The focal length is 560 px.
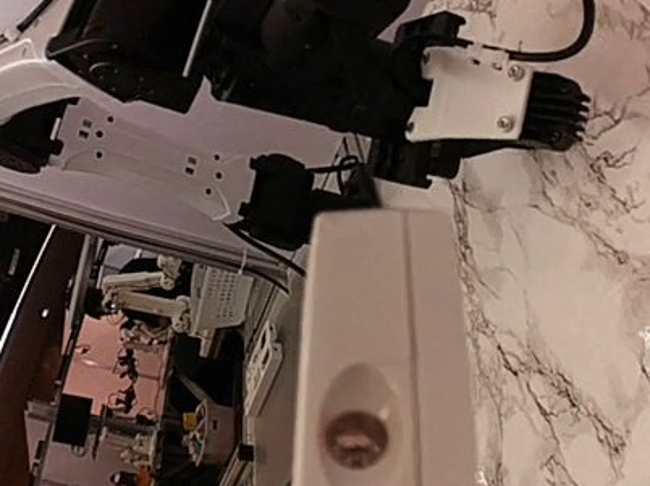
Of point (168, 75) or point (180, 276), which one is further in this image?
point (180, 276)

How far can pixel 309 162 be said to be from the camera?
81.3cm

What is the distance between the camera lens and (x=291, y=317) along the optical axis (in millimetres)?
821

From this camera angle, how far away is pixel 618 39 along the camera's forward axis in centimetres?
28.4

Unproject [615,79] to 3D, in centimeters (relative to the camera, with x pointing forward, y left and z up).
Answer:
(28.3, -16.8, 9.2)

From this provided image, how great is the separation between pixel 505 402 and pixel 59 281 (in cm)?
561.9

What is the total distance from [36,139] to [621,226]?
1.421ft

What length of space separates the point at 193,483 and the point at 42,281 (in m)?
3.089

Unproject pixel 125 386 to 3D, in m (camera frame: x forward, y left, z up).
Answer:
(3.667, 1.398, -1.019)

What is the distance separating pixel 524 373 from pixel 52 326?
5.446m

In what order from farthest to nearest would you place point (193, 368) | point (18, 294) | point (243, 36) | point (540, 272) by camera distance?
1. point (18, 294)
2. point (193, 368)
3. point (540, 272)
4. point (243, 36)

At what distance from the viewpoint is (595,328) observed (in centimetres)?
26.5

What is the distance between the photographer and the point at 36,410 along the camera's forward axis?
3.315 meters

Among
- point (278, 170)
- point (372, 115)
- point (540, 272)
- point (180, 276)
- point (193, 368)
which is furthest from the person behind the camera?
point (193, 368)

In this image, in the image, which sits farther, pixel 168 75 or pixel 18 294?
pixel 18 294

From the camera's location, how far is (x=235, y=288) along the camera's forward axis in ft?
3.712

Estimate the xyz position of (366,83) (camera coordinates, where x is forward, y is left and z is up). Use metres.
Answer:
(0.281, -0.021, 0.083)

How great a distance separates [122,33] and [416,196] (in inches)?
13.48

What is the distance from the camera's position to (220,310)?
3.839ft

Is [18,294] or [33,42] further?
[18,294]

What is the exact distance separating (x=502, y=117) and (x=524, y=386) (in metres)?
0.161

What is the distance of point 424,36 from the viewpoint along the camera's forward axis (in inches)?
11.42

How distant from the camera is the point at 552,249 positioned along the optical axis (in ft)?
1.027
